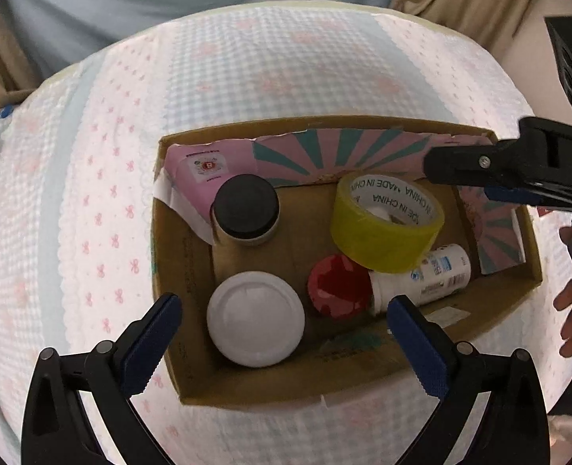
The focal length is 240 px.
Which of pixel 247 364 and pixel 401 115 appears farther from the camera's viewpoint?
pixel 401 115

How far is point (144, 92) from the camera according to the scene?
27.9 cm

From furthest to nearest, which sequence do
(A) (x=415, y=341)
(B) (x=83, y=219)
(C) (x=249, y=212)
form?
1. (B) (x=83, y=219)
2. (C) (x=249, y=212)
3. (A) (x=415, y=341)

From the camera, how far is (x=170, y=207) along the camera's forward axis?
14.7 centimetres

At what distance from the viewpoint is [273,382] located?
0.421ft

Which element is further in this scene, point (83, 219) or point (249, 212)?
point (83, 219)

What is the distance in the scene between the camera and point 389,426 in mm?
169

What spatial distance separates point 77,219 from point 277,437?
326 millimetres

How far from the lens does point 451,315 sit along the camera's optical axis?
0.150 metres

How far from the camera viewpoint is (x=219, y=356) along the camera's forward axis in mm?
164

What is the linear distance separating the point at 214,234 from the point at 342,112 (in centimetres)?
21.1

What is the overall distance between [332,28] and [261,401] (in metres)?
0.553

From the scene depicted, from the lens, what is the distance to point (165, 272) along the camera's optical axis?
132 millimetres

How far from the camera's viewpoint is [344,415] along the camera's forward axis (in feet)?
0.575

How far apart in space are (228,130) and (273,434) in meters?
0.259

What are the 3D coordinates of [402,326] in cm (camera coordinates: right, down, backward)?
(4.9, 4.0, -9.0)

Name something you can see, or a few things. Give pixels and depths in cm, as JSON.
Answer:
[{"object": "black-capped jar", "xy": [246, 206], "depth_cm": 18.2}, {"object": "bedspread", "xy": [246, 71], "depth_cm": 29.1}, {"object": "white-lidded jar", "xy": [256, 319], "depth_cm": 15.3}, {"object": "open cardboard box", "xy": [365, 384], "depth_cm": 10.6}, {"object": "yellow tape roll", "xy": [385, 222], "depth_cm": 15.9}]

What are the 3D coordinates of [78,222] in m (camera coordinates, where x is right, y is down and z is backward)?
(-0.251, -0.011, -0.215)
